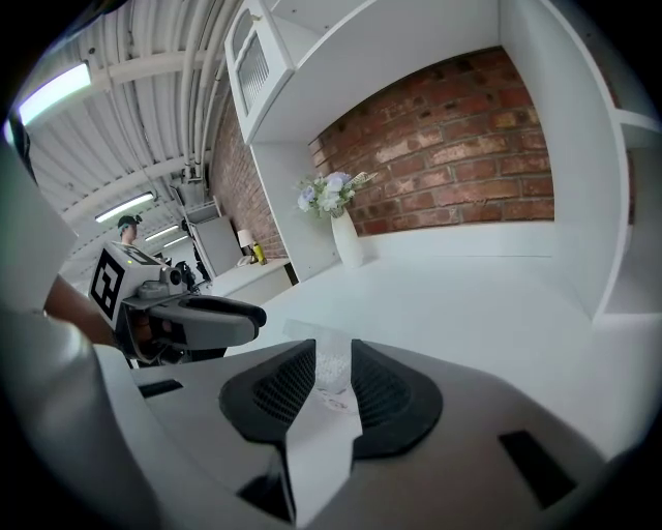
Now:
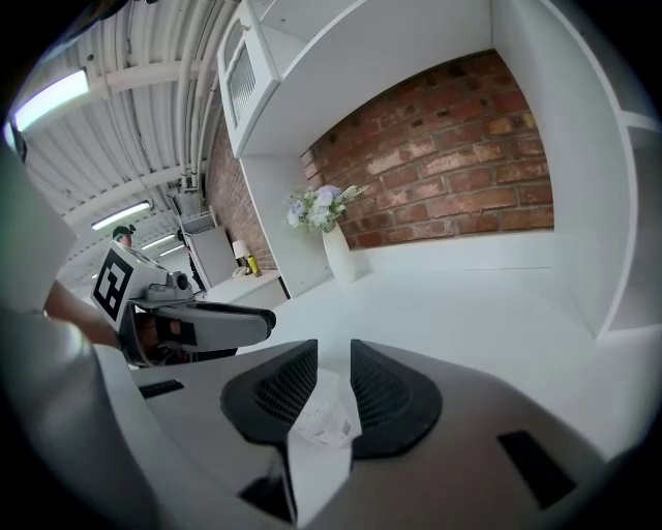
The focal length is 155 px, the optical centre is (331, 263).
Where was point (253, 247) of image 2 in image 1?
[259, 236]
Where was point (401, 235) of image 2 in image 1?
[408, 222]
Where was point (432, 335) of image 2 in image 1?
[438, 312]
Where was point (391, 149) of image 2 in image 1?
[399, 138]
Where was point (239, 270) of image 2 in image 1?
[244, 259]
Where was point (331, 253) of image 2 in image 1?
[339, 238]
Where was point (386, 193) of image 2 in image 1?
[393, 181]
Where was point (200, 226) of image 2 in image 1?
[204, 216]
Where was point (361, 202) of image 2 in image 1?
[369, 189]
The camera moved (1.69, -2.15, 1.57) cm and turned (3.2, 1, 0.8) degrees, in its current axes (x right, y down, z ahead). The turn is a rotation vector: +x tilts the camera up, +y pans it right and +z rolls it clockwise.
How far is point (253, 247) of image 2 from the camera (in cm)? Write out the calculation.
Same point in image 1: (259, 236)
Lens distortion: small
With the camera's turn undone = (259, 236) rotated by (-3.2, -1, -0.8) degrees = (256, 246)
Shift in x = 256 − 253 = 3 px, too small to triangulate
Depth ≈ 159.4 cm
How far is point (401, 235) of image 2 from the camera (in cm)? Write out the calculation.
Same point in image 1: (408, 222)
Lens distortion: small
With the camera's turn undone = (408, 222) rotated by (-3.2, -1, -0.8) degrees = (403, 230)
Shift in y = 230 − 235 = -5 px, too small to triangulate
Depth ≈ 49.8 cm
